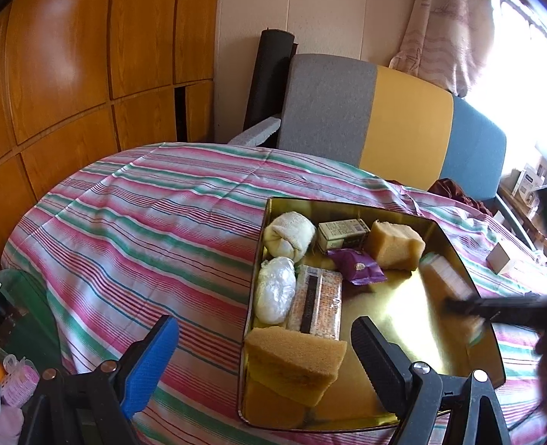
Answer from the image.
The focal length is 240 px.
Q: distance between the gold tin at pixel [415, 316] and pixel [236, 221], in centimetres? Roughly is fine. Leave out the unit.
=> 29
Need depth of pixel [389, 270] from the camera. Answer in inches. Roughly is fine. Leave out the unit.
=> 12
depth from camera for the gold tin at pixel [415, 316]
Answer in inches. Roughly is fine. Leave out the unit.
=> 9
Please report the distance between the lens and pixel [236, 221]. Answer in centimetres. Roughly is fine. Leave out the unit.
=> 35
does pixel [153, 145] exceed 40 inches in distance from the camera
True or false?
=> false
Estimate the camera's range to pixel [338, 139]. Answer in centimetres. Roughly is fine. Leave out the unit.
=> 95
